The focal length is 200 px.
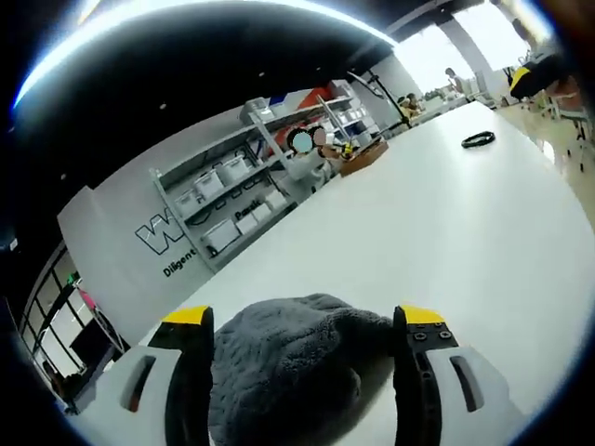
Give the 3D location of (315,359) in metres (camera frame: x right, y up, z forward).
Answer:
(0.009, -0.088, 0.105)

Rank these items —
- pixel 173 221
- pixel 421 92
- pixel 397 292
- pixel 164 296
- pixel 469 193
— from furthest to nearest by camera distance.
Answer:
pixel 421 92 → pixel 173 221 → pixel 164 296 → pixel 469 193 → pixel 397 292

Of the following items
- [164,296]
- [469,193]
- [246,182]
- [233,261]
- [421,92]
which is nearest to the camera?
[469,193]

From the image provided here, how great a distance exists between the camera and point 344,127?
11.689 feet

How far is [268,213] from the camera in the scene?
255.0 centimetres

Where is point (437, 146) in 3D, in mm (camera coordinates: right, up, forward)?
(495, 277, 551)

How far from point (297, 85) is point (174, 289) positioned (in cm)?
441.9

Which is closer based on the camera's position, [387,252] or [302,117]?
[387,252]

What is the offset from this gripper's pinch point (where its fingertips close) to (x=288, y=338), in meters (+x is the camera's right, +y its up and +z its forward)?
(-0.007, -0.035, 0.003)

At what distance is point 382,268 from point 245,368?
8.19 inches

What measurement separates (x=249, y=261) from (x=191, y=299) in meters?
0.36

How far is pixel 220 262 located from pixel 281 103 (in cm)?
253.0

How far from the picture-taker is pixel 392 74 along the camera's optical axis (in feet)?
12.43

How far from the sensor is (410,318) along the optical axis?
0.268 ft

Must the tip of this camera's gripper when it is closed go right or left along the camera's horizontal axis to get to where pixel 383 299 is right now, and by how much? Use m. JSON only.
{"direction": "right", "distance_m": 0.097}

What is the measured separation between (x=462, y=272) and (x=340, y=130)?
3.37 metres

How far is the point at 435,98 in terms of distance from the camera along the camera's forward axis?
2.17 meters

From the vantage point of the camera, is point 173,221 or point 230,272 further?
point 173,221

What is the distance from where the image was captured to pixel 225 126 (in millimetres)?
2748

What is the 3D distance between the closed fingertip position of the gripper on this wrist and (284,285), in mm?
276

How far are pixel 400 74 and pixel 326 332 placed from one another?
5978 mm

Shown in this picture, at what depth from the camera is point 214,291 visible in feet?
2.16

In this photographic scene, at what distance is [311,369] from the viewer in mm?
102

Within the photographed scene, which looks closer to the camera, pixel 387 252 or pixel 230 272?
pixel 387 252

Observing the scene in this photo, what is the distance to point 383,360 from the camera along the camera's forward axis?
0.12 m

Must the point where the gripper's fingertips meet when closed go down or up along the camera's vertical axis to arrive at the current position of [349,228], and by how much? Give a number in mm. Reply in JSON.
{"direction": "up", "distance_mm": 37}

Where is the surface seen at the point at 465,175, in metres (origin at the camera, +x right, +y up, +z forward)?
(0.331, 0.096, 0.286)
